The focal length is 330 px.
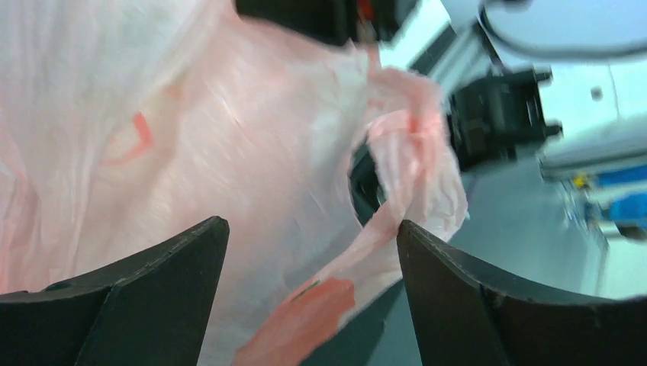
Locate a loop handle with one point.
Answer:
[405,176]

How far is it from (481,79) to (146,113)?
0.918 feet

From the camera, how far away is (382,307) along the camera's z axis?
33.8cm

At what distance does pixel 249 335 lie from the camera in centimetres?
26.0

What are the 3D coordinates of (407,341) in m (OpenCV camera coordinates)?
(0.092, 0.165, 0.350)

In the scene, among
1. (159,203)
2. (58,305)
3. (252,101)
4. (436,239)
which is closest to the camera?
(58,305)

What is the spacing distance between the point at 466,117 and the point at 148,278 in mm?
290

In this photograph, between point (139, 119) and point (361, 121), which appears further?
point (361, 121)

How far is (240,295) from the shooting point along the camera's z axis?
26.2cm

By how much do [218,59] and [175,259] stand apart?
0.235 meters

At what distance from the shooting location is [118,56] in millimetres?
242

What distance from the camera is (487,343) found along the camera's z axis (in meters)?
0.067

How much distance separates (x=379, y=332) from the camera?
13.02 inches

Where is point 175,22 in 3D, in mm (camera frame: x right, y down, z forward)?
(-121, -136, 270)

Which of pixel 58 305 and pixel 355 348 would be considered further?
pixel 355 348

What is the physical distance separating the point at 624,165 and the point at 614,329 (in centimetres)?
68.1

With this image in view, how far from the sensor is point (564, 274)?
593mm

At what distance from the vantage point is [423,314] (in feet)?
0.359
